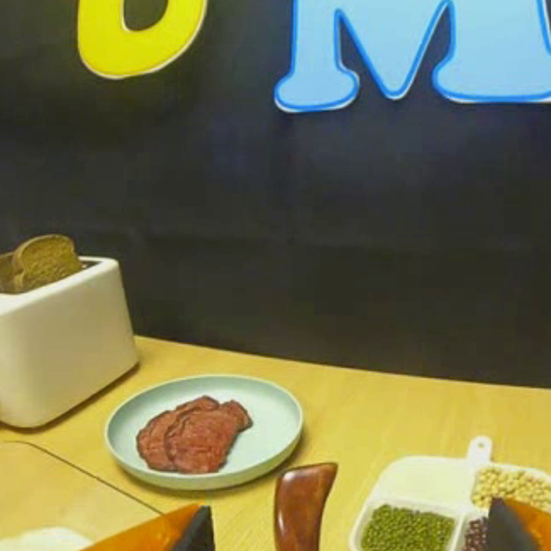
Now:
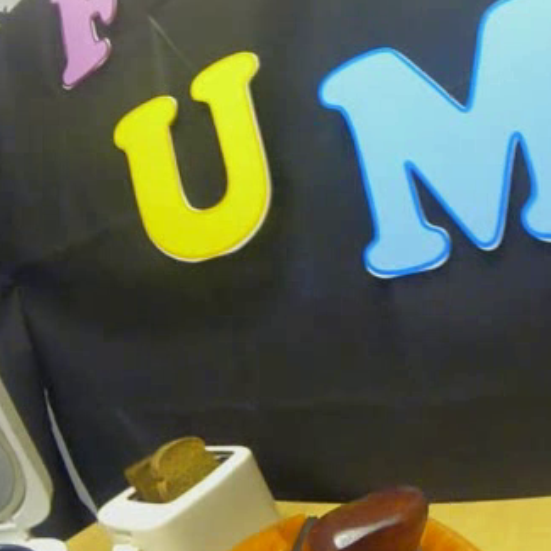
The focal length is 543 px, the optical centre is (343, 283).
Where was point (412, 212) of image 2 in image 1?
[330, 54]
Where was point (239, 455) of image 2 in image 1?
[105, 265]
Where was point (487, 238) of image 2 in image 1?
[395, 87]
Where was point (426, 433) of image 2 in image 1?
[289, 282]
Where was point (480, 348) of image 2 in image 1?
[360, 200]
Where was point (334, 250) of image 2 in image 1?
[250, 87]
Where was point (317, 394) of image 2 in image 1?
[195, 228]
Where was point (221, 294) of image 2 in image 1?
[132, 119]
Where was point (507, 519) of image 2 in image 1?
[350, 385]
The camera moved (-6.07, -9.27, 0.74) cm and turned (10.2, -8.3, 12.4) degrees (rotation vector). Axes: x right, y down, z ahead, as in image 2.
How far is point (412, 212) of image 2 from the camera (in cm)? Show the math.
Match in image 1: (330, 54)
Lens distortion: too large to triangulate
Depth ≈ 61.0 cm
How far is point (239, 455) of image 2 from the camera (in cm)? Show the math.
Match in image 1: (105, 265)
Lens distortion: too large to triangulate
Depth ≈ 64.6 cm
